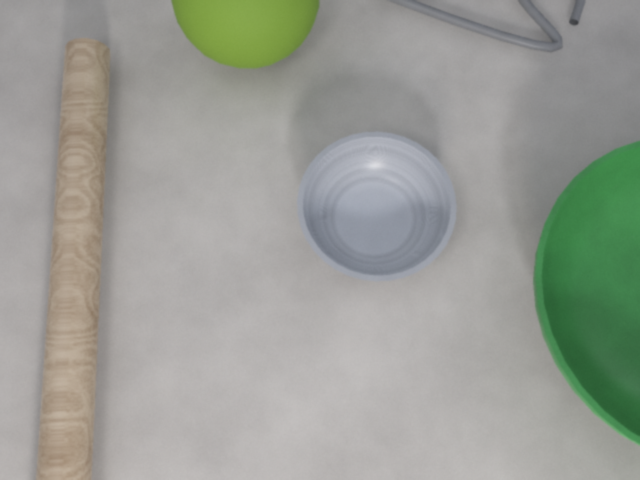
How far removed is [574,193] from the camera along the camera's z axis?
1.162 feet

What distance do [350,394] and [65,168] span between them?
190 mm

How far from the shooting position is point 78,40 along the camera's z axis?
0.388m

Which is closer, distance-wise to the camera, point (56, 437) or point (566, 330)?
point (56, 437)

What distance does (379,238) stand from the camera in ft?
1.236

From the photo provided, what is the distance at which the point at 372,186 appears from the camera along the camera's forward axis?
386mm

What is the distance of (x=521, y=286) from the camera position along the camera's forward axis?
0.373 metres

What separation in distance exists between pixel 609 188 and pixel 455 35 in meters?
0.131

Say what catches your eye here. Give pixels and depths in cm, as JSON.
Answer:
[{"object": "bowl", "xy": [376, 206], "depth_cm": 38.2}]

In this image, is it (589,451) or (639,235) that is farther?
(639,235)

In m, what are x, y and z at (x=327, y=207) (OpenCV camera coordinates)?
(0.004, -0.018, 0.379)

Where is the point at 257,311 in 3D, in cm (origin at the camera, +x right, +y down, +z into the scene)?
(-3.3, 3.8, 36.8)

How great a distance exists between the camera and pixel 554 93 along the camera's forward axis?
40.8cm

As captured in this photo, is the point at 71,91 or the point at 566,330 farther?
the point at 71,91

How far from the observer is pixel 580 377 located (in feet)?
1.112

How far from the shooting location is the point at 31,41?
1.368ft

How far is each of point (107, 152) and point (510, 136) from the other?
0.230 m

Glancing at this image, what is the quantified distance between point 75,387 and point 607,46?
1.165 feet
